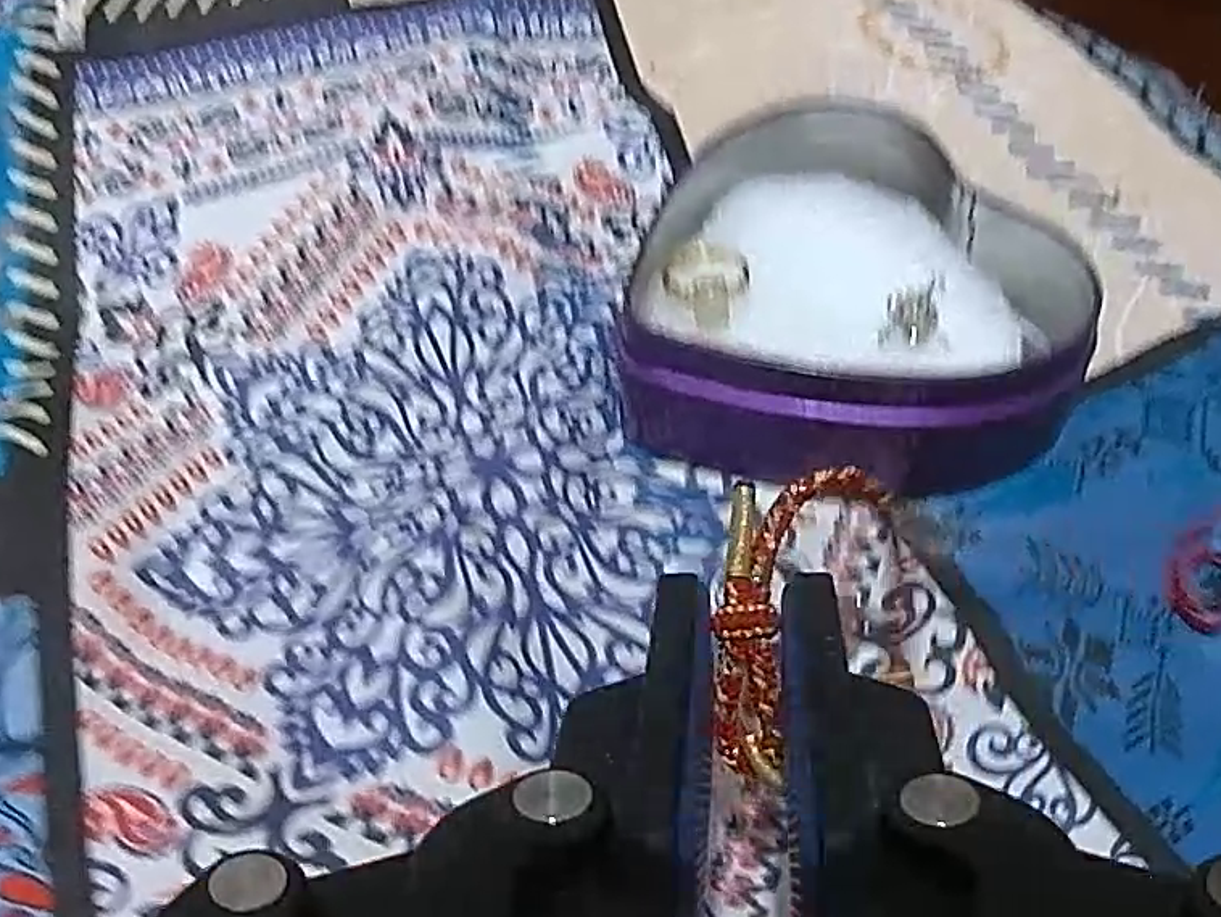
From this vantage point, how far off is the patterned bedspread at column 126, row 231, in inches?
That's 8.4 inches.
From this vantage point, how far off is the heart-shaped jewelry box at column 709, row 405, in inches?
That's 7.5 inches.
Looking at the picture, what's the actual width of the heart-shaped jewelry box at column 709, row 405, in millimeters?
Something like 95 millimeters.
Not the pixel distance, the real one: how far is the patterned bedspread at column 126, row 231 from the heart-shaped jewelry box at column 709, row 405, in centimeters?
Best guess: 15.7 centimeters.
